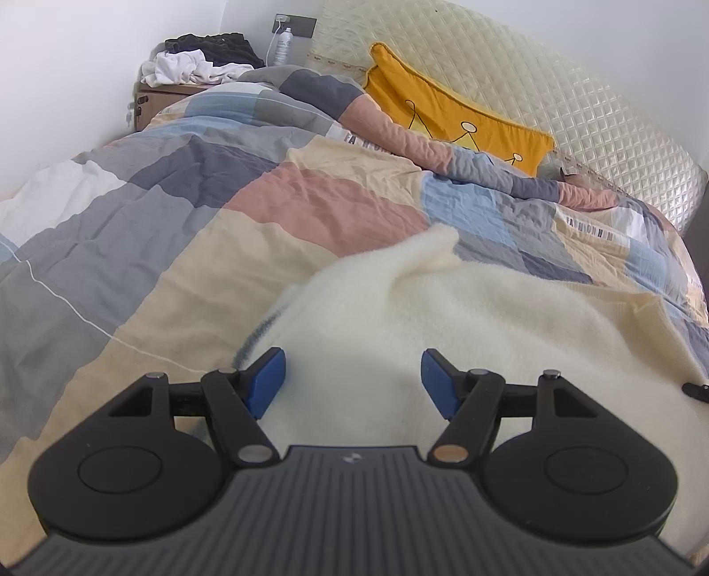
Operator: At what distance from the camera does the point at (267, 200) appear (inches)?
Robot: 15 inches.
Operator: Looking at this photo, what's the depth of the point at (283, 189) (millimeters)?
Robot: 430 millimeters.
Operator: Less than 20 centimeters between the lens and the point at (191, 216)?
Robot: Nope.
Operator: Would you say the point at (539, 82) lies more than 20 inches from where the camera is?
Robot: Yep.
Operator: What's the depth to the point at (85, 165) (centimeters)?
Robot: 35 centimeters.
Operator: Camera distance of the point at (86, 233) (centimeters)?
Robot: 26 centimeters.
